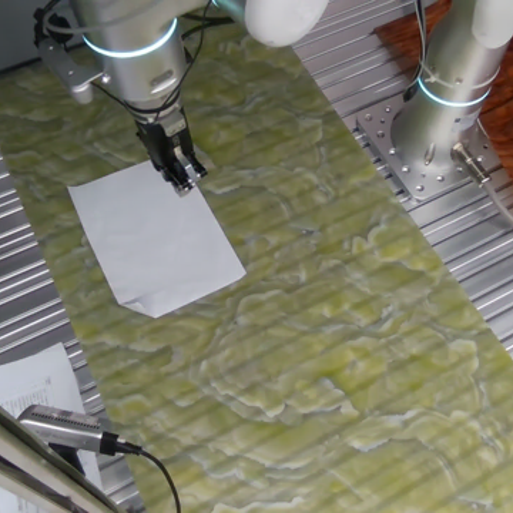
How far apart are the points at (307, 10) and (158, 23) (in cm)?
15.2
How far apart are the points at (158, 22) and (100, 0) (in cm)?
6.6
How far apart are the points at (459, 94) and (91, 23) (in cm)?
62.7
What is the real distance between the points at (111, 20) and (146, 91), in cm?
10.4
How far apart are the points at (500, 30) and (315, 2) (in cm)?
42.7
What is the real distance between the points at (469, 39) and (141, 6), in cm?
52.7
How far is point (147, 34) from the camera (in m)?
0.659
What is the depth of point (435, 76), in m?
1.052
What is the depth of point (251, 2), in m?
0.595
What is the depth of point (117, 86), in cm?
71.9
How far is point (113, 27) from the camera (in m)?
0.637
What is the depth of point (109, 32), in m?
0.643
